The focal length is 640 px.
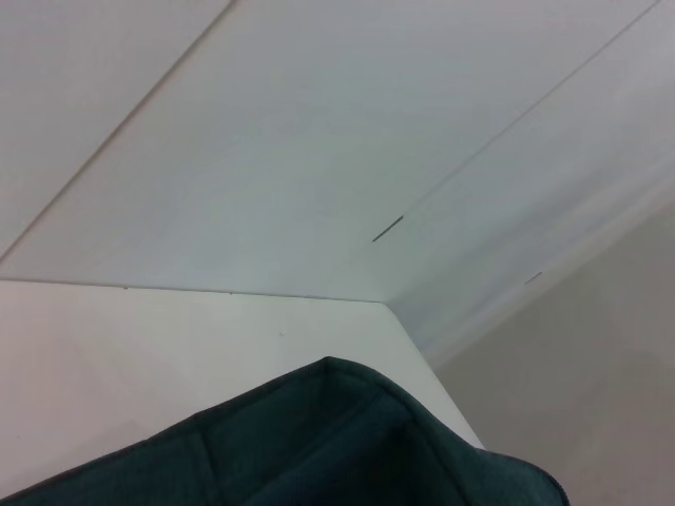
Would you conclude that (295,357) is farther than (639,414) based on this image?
No

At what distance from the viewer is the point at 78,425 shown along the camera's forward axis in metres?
0.380

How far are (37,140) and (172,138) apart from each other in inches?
2.99

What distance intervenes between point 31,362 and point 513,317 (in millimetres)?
1449

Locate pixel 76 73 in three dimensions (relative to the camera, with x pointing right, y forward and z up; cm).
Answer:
(-11.9, 30.4, 8.6)

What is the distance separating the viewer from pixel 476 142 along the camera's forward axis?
613 millimetres

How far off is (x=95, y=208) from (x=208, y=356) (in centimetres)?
17.2

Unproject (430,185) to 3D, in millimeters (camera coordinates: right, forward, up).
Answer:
(99, 641, 71)

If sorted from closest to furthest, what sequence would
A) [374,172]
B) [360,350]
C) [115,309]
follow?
[115,309] → [374,172] → [360,350]

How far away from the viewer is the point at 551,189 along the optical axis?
87.3cm

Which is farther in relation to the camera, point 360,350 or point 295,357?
point 360,350

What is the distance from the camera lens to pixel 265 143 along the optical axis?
1.411 feet

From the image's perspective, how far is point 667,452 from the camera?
1.539 meters

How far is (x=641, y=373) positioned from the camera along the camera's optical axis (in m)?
1.556

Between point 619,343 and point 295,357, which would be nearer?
point 295,357

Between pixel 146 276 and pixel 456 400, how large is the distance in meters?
1.379

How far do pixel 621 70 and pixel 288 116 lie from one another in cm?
40.8

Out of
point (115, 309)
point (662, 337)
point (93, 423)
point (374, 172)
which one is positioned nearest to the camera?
point (93, 423)

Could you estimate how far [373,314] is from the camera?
85.5 centimetres

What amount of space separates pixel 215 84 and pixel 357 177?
0.670 feet

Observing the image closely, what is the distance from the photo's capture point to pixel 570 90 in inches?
24.66

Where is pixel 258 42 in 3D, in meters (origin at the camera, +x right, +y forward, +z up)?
(-0.039, 0.351, 0.116)

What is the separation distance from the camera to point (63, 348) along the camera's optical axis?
40.9 centimetres
